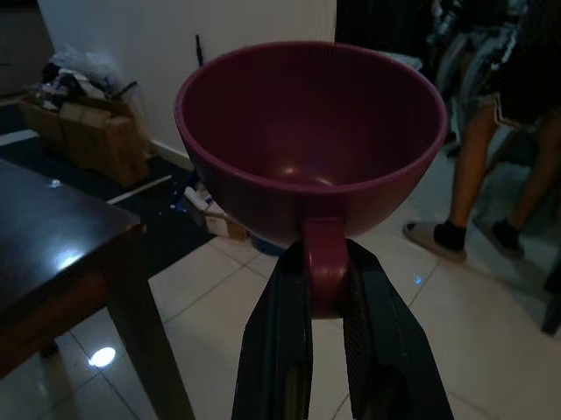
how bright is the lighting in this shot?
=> pretty dim
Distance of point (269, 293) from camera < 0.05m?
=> no
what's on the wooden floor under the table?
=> the floor there isn't wooden, it's pale shiny tiles.
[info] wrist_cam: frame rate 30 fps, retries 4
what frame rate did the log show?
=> 30 fps
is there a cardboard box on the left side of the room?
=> yes, there's a brown cardboard box by the wall on the left.
